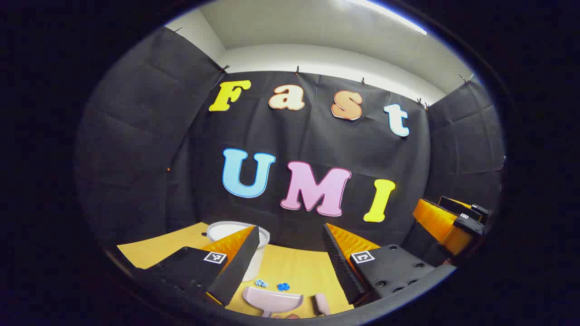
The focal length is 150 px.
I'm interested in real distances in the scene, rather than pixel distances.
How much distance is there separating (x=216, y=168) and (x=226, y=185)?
0.131 metres

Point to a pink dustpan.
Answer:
(272, 300)

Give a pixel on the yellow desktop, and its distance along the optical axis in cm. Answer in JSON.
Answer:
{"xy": [295, 266], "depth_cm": 53.3}

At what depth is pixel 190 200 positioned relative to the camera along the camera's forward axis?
0.785 m

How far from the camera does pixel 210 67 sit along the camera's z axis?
2.425 ft

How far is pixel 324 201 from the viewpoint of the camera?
0.715m

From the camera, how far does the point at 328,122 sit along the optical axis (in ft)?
2.420

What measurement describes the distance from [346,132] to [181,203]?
115.1 cm

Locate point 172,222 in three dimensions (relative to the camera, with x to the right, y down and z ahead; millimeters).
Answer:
(-803, 444, 674)

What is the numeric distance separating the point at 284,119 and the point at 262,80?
0.381 m

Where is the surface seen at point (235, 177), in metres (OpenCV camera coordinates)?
(-0.300, 0.080, 0.772)

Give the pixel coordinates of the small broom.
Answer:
(321, 303)

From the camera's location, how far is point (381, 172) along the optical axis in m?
0.699

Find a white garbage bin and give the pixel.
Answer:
(227,232)

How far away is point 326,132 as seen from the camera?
73.3cm

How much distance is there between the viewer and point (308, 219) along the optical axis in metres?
0.728

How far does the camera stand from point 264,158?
2.518 feet

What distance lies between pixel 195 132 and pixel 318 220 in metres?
0.983
